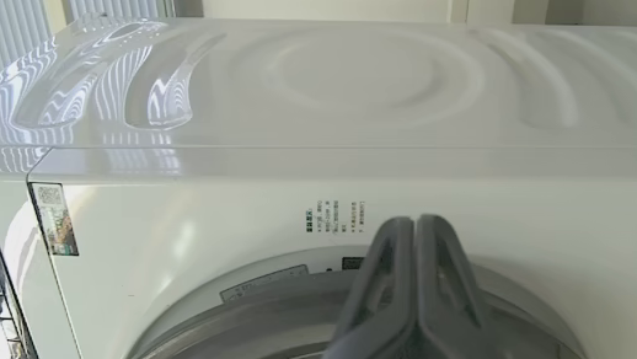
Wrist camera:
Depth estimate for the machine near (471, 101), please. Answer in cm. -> 52.3 cm
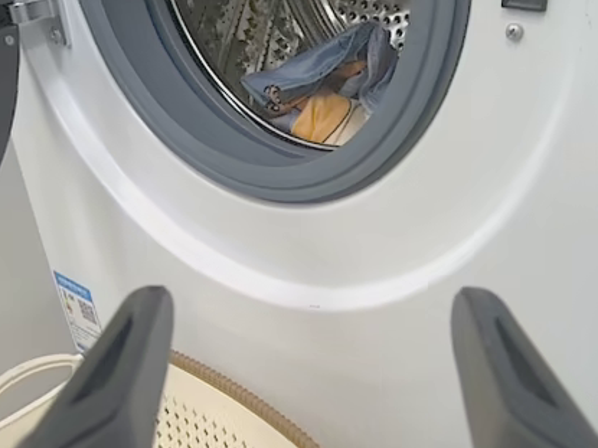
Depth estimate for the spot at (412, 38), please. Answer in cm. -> 36.5 cm
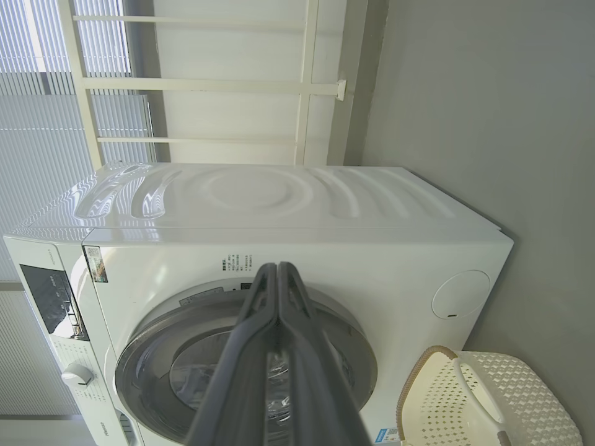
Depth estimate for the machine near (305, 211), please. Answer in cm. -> 51.8 cm
